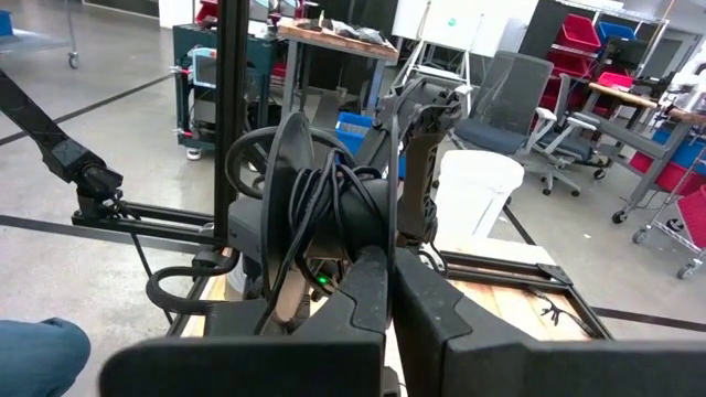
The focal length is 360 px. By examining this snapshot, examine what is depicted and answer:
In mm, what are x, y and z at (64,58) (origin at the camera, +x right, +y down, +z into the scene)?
(-3283, -1597, 3990)

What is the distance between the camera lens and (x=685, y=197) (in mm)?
2710

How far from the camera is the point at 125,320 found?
4.517 feet

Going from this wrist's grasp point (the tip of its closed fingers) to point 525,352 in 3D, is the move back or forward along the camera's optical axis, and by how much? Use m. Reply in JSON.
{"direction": "back", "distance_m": 0.071}

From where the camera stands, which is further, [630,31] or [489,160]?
[630,31]

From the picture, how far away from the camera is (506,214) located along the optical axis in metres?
2.88

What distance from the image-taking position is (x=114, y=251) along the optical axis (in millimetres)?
1672

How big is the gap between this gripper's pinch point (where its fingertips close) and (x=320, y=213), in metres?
0.03

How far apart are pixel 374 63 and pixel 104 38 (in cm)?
453.8

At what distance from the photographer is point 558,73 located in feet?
11.99

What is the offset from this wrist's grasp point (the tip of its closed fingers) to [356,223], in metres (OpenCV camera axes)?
(-0.010, -0.011, 0.010)

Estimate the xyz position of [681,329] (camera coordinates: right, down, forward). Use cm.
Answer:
(187.3, 74.1, 202.8)

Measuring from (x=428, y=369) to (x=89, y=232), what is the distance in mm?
2152

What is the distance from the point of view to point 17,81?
3.19m

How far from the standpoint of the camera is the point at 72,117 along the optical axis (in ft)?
9.17

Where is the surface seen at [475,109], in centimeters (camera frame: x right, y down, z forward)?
(107.4, -80.2, 315.4)

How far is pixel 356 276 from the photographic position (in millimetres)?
83

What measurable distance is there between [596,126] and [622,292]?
178.7cm

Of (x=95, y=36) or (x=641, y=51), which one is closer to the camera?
(x=641, y=51)

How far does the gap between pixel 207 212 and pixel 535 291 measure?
1830 millimetres

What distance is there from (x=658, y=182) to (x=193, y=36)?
3.73 meters

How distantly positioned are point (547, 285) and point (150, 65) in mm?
5081

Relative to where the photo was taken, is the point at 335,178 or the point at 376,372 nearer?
the point at 376,372

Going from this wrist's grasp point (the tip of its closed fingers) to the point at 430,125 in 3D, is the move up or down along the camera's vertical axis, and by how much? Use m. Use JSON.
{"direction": "up", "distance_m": 0.111}

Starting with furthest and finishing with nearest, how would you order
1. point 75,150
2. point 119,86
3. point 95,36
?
point 95,36 → point 119,86 → point 75,150

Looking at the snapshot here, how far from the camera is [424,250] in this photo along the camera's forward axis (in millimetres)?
750

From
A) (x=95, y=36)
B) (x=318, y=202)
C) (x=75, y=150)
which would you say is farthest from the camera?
(x=95, y=36)
